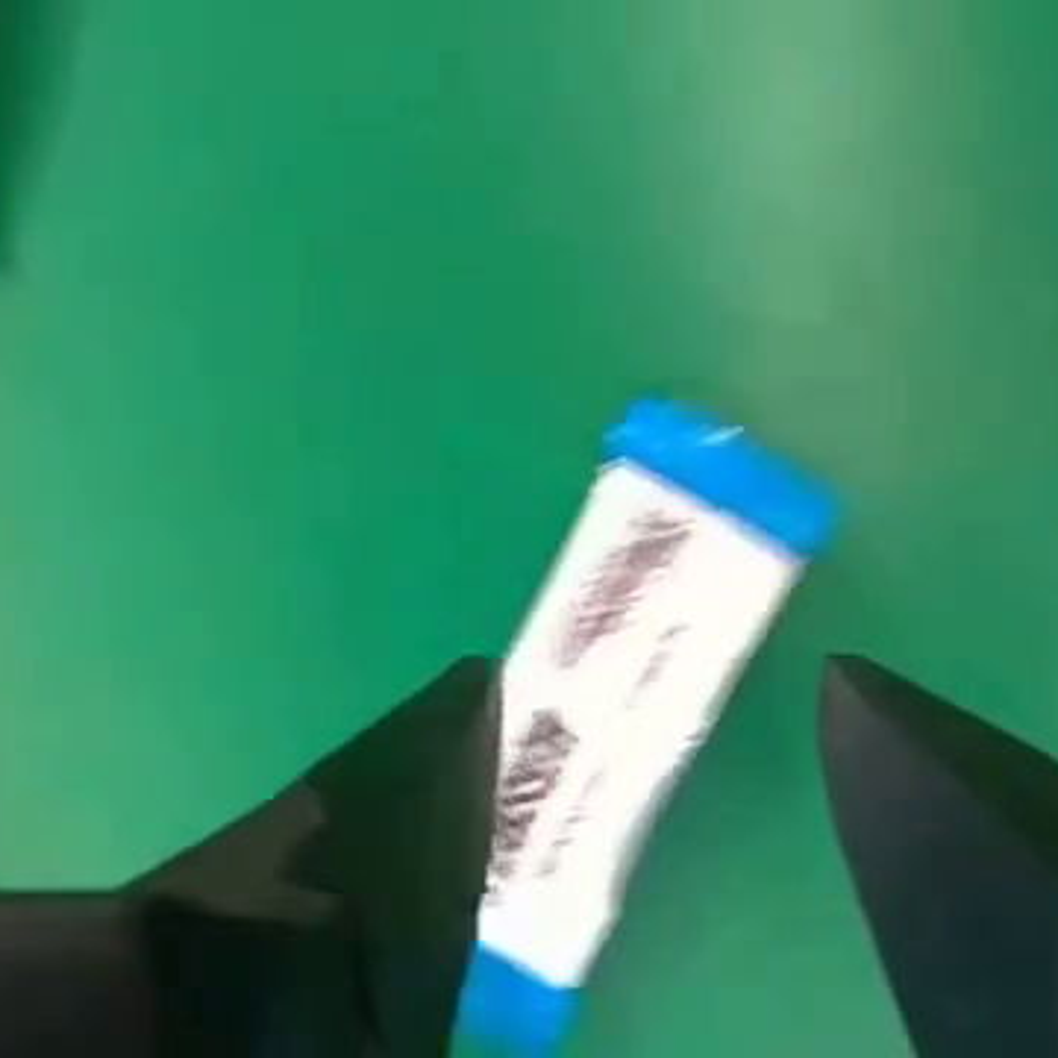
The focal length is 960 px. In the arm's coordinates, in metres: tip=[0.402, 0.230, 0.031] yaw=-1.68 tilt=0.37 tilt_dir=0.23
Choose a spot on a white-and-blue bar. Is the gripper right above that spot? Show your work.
White-and-blue bar: pixel (624, 662)
Going straight down, the gripper lands at: (682, 669)
Offset right in the picture ≈ -0.008 m
Offset up in the picture ≈ 0.001 m
Picture right, in the arm's axes = (cos(yaw), sin(yaw)) = (cos(-1.68), sin(-1.68)) = (-0.109, -0.994)
Picture up, in the arm's axes = (-sin(yaw), cos(yaw)) = (0.994, -0.109)
Move = offset right * picture right + offset up * picture up = -0.008 * (-0.109, -0.994) + 0.001 * (0.994, -0.109) = (0.002, 0.008) m
Goal = tip + move = (0.402, 0.230) + (0.002, 0.008) = (0.404, 0.238) m
Length of the move = sqrt(0.002^2 + 0.008^2) = 0.008 m
Lined up (within 0.02 m)? 0.008 < 0.02, so yes
